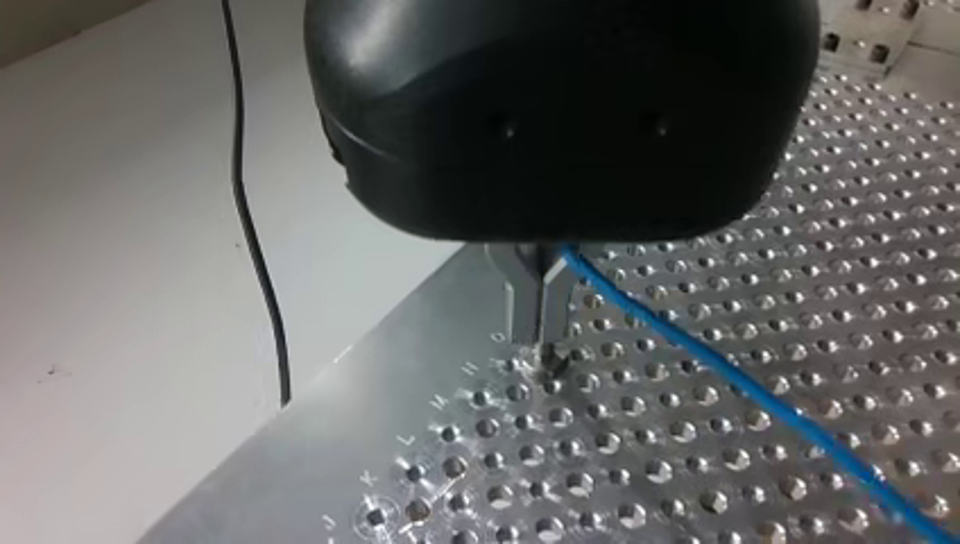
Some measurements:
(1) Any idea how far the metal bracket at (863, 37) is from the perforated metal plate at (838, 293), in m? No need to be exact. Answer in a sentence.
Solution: The direct distance between the metal bracket at (863, 37) and the perforated metal plate at (838, 293) works out to 0.25 m.
